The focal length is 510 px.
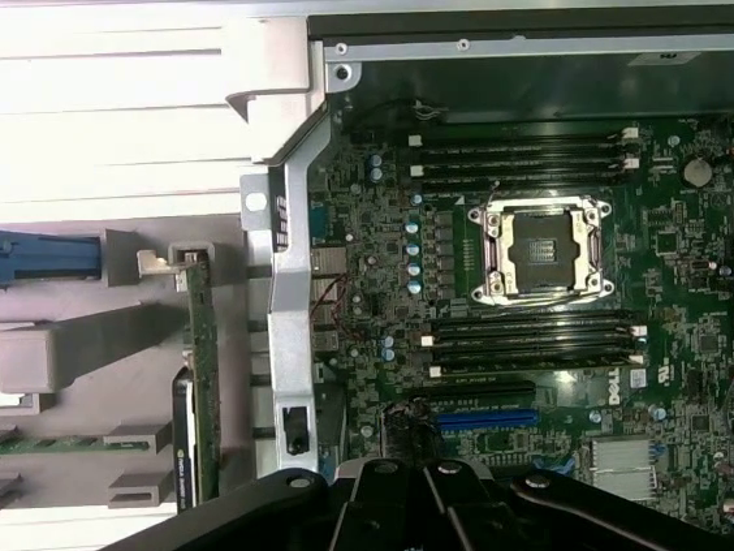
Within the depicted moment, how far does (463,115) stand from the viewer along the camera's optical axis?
13.26 inches

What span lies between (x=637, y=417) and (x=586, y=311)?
8.7 cm

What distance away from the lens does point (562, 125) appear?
13.86 inches

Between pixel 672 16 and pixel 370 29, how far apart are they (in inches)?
4.93

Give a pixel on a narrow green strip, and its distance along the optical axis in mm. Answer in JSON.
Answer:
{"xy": [204, 387], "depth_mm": 316}

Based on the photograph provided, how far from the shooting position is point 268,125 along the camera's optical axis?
0.212 meters

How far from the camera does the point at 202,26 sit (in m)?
0.372

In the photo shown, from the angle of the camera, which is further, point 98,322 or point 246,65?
point 98,322

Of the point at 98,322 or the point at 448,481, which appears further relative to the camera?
the point at 98,322

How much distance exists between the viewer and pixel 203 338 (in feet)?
1.053

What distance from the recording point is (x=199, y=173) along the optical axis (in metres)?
0.375

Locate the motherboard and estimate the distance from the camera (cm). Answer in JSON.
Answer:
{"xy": [359, 295], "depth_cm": 35.6}

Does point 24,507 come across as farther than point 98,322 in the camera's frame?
Yes

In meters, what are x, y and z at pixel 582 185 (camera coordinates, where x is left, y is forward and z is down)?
(-0.152, 0.356, -0.063)

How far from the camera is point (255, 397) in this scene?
15.04 inches

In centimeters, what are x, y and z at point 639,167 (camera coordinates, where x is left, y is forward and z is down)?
(-19.4, 35.6, -7.7)

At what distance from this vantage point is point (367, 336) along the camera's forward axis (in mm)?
360

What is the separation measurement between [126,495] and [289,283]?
0.245m

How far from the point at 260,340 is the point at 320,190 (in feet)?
0.390
